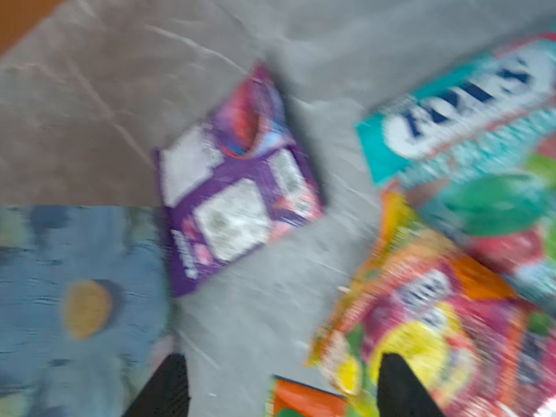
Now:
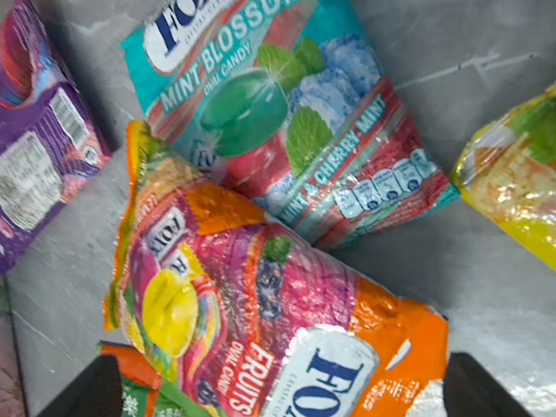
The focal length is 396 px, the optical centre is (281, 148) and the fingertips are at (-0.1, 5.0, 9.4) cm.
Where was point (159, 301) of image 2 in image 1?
[400, 348]
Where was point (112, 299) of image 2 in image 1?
[327, 338]
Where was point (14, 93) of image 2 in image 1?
[240, 146]
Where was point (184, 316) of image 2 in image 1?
[426, 365]
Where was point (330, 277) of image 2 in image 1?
out of view
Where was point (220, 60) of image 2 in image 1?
[480, 157]
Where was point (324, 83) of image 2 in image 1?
out of view
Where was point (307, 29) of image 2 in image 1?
out of view
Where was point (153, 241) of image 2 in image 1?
[408, 295]
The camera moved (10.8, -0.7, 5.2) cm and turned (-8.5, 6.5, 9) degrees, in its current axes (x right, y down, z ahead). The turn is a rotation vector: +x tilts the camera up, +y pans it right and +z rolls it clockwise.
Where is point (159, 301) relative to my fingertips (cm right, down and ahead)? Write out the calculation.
Same point in image 1: (400, 348)
Lens distortion: small
Corrected for the turn = (400, 348) rotated by (8.5, -6.5, -9) degrees = (370, 259)
Shift in x = 370 - 159 = 211 px
Pixels from centre = 370 - 281 = 89 px
Depth = (focal length × move right - pixels from centre × move ahead) / shift = (396 × 10.8 - 89 × 5.2) / 211 = (4276.8 - 462.8) / 211 = 3814 / 211 = 18.1 cm
Right of the camera ≈ -5.6 cm
Down from the camera ≈ 6.6 cm
Offset = (right, down, depth) - fingertips = (-5.6, 6.6, 18.1) - (-0.1, 5.0, 9.4) = (-5.5, 1.6, 8.7) cm
Between the fingers? no
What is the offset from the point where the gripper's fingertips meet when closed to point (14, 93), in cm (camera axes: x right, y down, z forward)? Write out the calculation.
Same point in image 1: (240, 146)
Lens distortion: small
Corrected for the turn = (240, 146) rotated by (8.5, -6.5, -9) degrees = (189, 97)
Shift in x = 189 - 14 = 175 px
Pixels from centre = 189 - 281 = -92 px
Depth = (focal length × move right - pixels from centre × move ahead) / shift = (396 × 10.8 - (-92) × 5.2) / 175 = (4276.8 - (-478.4)) / 175 = 4755.2 / 175 = 27.2 cm
Right of the camera ≈ -18.3 cm
Down from the camera ≈ -3.5 cm
Offset = (right, down, depth) - fingertips = (-18.3, -3.5, 27.2) - (-0.1, 5.0, 9.4) = (-18.2, -8.5, 17.8) cm
Between the fingers? no
